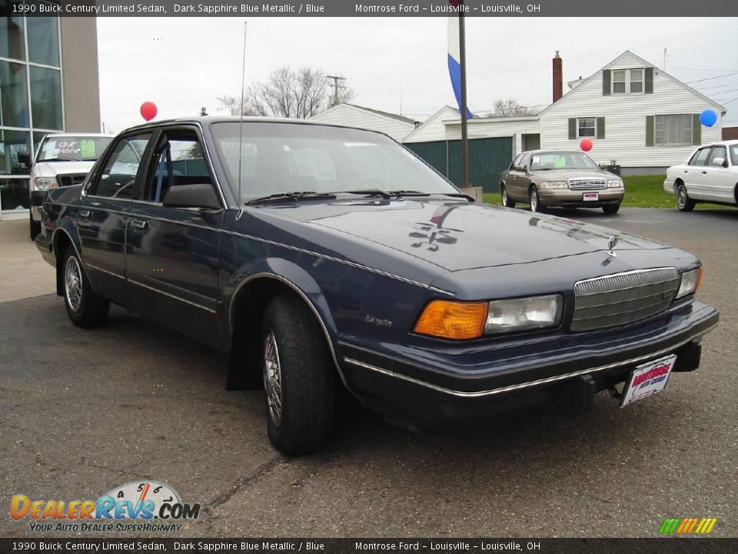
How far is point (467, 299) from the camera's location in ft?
7.88

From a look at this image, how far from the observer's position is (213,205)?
3406mm

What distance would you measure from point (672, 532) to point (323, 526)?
1.19 m

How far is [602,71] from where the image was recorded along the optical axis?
106 feet

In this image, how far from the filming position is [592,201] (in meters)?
14.3

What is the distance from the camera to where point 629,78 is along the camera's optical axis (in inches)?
1266

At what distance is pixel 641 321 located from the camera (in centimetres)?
289

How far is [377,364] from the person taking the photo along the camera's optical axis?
2545 millimetres

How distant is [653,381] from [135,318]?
4174 millimetres

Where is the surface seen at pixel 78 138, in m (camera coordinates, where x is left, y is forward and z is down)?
(4.89, 11.77, -2.32)

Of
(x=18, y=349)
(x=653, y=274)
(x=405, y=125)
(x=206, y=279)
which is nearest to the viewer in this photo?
(x=653, y=274)

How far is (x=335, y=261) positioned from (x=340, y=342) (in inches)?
12.6

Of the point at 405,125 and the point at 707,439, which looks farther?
the point at 405,125

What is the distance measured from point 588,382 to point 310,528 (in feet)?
3.66

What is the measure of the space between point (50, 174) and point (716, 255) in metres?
9.47

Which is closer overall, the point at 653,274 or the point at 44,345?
the point at 653,274

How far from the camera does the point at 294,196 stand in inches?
139

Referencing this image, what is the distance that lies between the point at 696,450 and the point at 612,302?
84cm

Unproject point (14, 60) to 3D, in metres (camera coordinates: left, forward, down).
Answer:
(7.63, 15.10, -4.66)

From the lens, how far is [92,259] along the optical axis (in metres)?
4.75

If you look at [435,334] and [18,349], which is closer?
[435,334]

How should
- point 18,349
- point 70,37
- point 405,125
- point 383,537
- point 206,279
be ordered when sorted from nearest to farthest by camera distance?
point 383,537 < point 206,279 < point 18,349 < point 70,37 < point 405,125

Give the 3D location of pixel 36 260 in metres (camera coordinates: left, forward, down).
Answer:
(4.42, 9.32, -0.22)
